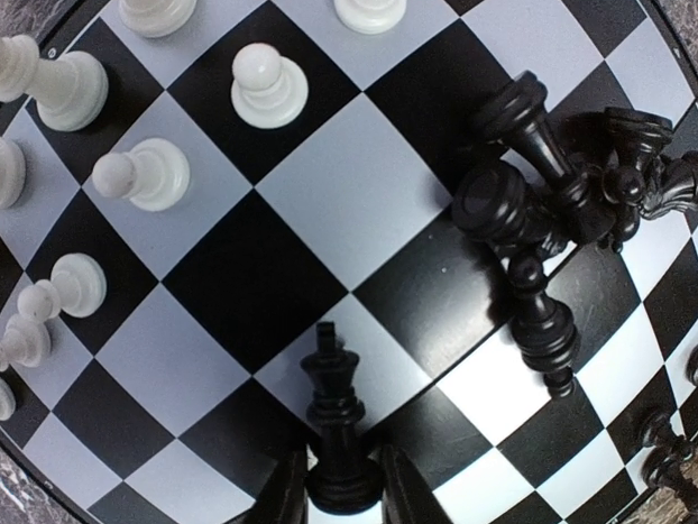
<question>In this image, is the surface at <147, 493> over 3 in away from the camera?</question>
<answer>yes</answer>
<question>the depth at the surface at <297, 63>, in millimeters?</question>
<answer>76 mm</answer>
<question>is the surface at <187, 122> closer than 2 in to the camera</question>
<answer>no</answer>
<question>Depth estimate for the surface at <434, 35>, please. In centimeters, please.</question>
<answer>7.7 cm</answer>
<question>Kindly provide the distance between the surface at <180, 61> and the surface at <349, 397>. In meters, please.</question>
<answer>0.085 m</answer>
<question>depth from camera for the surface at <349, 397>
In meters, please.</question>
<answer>0.082 m</answer>
